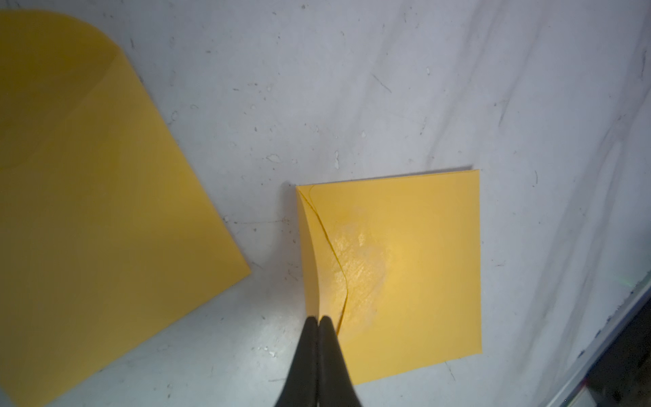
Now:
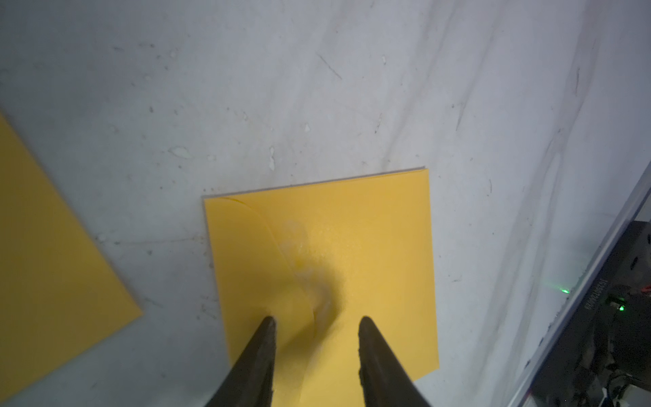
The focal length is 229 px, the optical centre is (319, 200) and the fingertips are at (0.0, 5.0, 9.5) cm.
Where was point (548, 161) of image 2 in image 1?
[605, 150]
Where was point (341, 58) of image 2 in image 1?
[391, 75]
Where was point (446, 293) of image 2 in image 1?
[490, 276]
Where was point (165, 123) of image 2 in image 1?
[264, 138]
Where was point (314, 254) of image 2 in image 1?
[373, 235]
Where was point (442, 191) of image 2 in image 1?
[485, 183]
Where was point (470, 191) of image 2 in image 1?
[514, 182]
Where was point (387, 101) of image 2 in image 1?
[431, 106]
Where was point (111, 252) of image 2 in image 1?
[232, 228]
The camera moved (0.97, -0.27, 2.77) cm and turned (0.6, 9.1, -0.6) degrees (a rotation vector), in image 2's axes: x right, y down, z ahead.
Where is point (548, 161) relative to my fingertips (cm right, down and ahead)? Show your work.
Same point in image 1: (605, 150)
Lens distortion: small
With the camera's turn undone = (605, 150) rotated by (-0.6, -9.1, 0.6) degrees = (527, 162)
Disparity in x = 527 - 548 = -21 px
Pixels from centre = 527 - 319 = 208 px
Depth = (focal length * move right - pixels from centre * move ahead) / disparity = (229 * 0.97 - 208 * 2.77) / (-21) = (222.13 - 576.16) / (-21) = -354.03 / (-21) = 16.9 cm
Right of the camera ≈ 16.9 cm
Down from the camera ≈ -2.7 cm
From the fingertips = (right, down, depth) - fingertips = (16.9, -2.7, 16.9) - (0.0, 5.0, 9.5) = (16.9, -7.7, 7.4) cm
If I closed now, would that point be between the fingertips? no
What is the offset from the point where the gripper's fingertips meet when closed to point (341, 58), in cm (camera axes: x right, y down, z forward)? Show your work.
Same point in image 1: (391, 75)
Lens distortion: small
With the camera's turn undone = (391, 75) rotated by (-0.6, -9.1, 0.6) degrees = (354, 83)
Disparity in y = 83 - 58 = 25 px
Pixels from centre = 83 - 200 = -117 px
Depth = (focal length * move down - pixels from centre * move ahead) / disparity = (229 * (-0.27) - (-117) * 2.77) / 25 = (-61.83 - (-324.09)) / 25 = 262.26 / 25 = 10.5 cm
Right of the camera ≈ 1.0 cm
Down from the camera ≈ -6.1 cm
From the fingertips = (right, down, depth) - fingertips = (1.0, -6.1, 10.5) - (0.0, 5.0, 9.5) = (1.0, -11.1, 1.0) cm
If I closed now, would that point be between the fingertips? no
